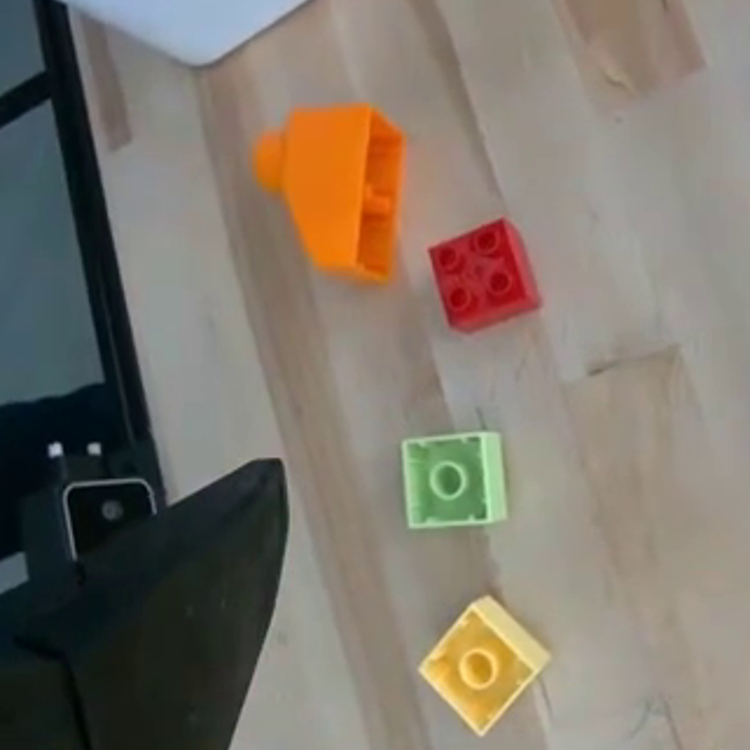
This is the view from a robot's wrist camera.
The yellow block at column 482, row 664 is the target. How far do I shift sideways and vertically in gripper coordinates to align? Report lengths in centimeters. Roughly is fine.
Go 1 centimeter left and 13 centimeters down.
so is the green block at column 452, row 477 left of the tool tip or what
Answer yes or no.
yes
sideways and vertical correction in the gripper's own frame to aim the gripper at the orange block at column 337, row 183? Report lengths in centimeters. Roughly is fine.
It's 6 centimeters left and 2 centimeters up.
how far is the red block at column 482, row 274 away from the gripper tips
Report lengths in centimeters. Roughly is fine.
Around 18 centimeters, I'd say.
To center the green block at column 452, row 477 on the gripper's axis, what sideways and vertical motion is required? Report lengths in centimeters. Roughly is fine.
It's 2 centimeters left and 8 centimeters down in the gripper's frame.
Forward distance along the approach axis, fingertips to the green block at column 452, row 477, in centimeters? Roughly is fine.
The green block at column 452, row 477 is 15 centimeters ahead.
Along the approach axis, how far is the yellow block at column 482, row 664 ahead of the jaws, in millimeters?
113 millimeters along the approach axis.
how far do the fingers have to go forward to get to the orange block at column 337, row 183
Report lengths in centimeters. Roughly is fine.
Around 20 centimeters forward.
